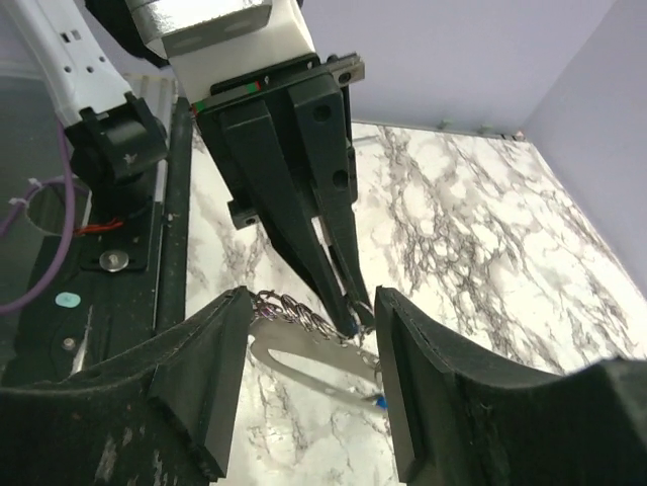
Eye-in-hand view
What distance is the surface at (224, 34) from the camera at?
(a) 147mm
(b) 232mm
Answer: a
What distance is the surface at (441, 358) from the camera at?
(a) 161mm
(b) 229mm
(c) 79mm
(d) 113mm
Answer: c
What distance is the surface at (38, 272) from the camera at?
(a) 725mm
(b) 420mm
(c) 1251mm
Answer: b
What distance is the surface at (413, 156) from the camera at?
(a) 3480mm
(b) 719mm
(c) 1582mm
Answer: b
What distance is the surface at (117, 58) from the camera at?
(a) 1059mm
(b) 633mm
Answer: b
